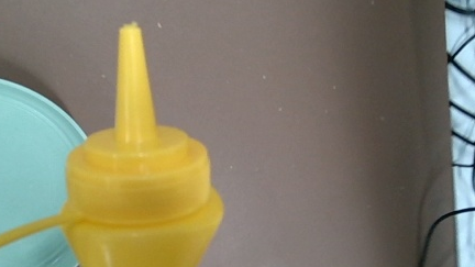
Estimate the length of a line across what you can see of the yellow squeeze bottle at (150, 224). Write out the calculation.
Actual size ~ 4.1 cm
Opposite edges: (73, 250), (221, 202)
Apparent size = sqrt((221 - 73)**2 + (250 - 202)**2) = 156 px
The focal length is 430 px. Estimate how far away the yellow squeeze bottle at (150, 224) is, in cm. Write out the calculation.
Depth = focal length * actual size / apparent size = 430 * 4.1 / 156 = 11.3 cm
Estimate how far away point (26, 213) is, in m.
0.366
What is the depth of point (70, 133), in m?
0.340
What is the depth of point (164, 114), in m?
0.375
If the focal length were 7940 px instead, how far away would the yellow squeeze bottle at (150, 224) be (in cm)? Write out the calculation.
Depth = focal length * actual size / apparent size = 7940 * 4.1 / 156 = 208.7 cm
